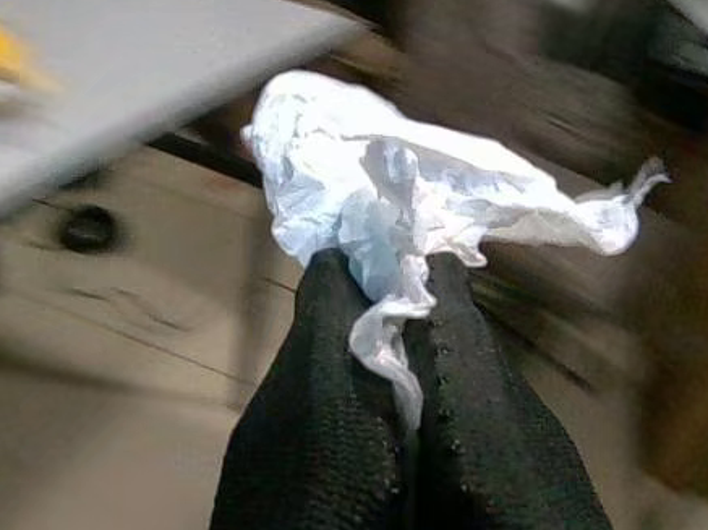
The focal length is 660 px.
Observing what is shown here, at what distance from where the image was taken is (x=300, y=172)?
102 millimetres

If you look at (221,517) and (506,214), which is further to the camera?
(506,214)

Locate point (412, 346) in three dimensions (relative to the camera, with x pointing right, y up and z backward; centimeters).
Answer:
(0.6, -0.9, -7.1)

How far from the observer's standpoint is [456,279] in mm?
84

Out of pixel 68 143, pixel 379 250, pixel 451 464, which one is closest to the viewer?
pixel 451 464

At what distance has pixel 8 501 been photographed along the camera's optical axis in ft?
2.942

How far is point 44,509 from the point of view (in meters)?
0.899

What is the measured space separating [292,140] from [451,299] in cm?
4.5

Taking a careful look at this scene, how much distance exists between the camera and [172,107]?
48.2cm

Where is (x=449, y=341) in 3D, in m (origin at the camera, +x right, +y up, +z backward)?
(0.010, -0.008, -0.069)

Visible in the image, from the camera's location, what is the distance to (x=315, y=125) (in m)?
0.109

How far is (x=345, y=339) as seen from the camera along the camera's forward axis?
0.227 ft

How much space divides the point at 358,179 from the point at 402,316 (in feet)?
0.111

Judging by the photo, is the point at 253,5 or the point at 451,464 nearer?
the point at 451,464

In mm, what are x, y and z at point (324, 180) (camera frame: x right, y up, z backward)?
(-5, 13, -101)

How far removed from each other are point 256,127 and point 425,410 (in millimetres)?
68

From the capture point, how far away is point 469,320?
7.4 cm

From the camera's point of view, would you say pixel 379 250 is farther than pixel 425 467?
Yes

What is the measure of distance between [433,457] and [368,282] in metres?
0.027

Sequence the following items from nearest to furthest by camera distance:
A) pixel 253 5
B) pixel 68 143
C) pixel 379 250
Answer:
pixel 379 250
pixel 68 143
pixel 253 5

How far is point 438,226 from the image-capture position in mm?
97

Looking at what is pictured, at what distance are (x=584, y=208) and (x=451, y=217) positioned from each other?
0.072 feet
